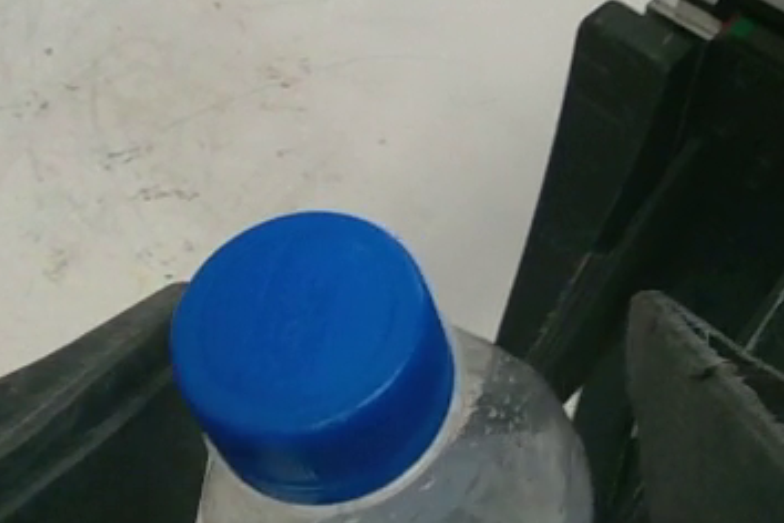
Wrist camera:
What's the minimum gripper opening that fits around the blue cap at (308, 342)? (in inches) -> 1 inch.
